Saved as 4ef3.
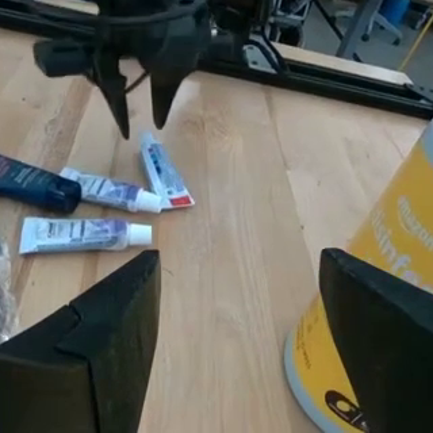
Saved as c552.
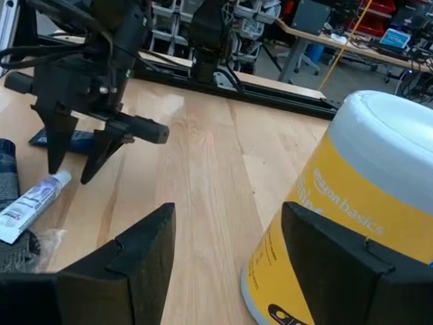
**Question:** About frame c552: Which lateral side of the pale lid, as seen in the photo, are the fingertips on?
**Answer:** left

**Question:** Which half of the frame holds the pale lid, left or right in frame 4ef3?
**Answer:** left

